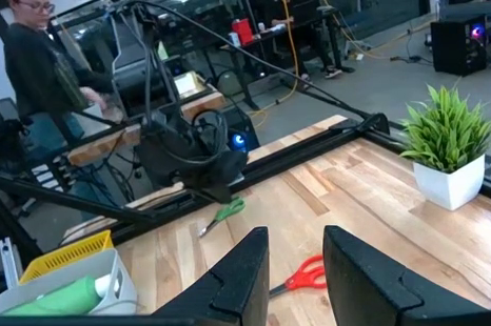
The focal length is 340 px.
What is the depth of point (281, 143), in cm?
90.0
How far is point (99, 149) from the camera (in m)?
1.635
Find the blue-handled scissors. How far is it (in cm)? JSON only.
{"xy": [226, 214], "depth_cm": 67.0}
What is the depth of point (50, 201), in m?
0.636
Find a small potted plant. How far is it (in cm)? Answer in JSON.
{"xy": [448, 127], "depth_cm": 43.4}
